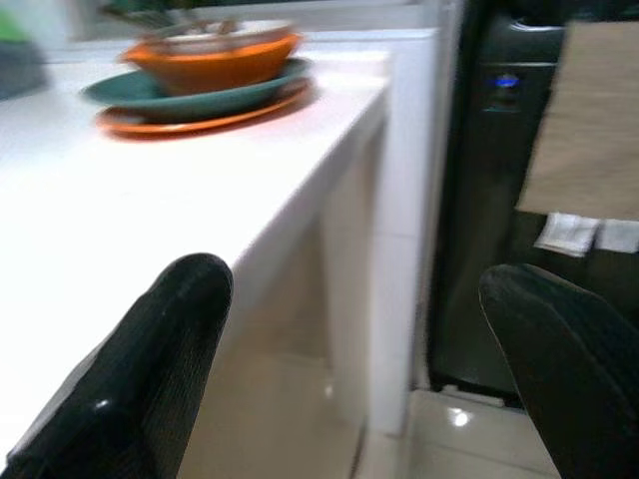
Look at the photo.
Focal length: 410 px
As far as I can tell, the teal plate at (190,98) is 13.3 in from the camera.
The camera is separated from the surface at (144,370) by 2.5 in.
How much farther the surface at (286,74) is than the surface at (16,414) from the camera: 10.2 in.
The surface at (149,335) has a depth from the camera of 2.6 in.
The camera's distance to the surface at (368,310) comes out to 28.6 in.
